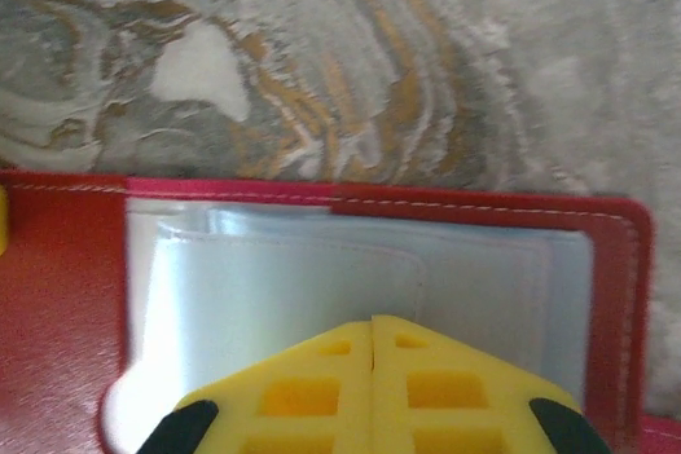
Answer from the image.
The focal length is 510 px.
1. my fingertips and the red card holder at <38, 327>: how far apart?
3.0 inches
